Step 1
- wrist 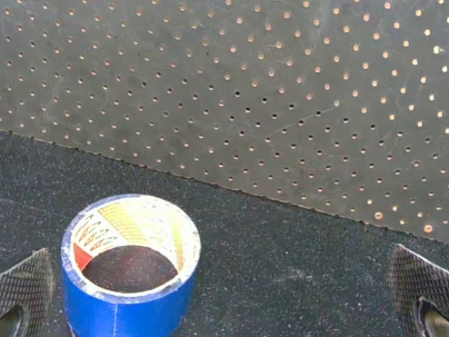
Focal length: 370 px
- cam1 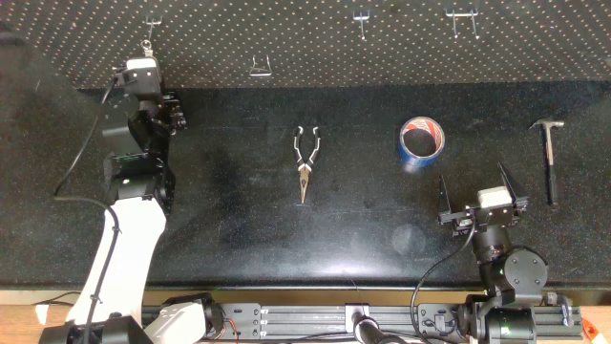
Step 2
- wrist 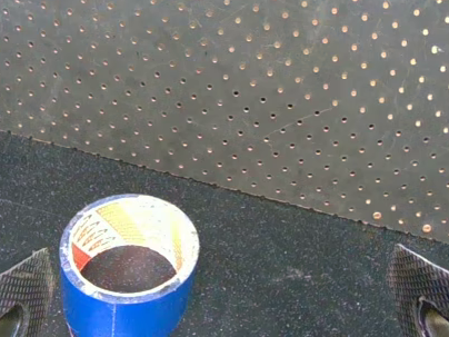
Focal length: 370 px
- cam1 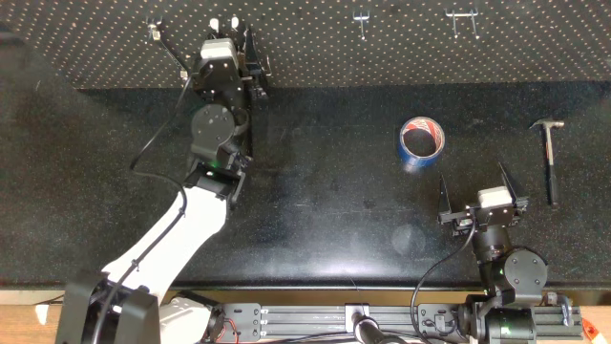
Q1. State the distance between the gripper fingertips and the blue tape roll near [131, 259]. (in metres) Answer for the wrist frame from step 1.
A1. 0.206

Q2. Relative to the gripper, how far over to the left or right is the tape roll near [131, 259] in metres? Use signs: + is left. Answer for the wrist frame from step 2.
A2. 0.073

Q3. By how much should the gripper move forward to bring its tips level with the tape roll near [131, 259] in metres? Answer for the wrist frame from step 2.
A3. 0.131

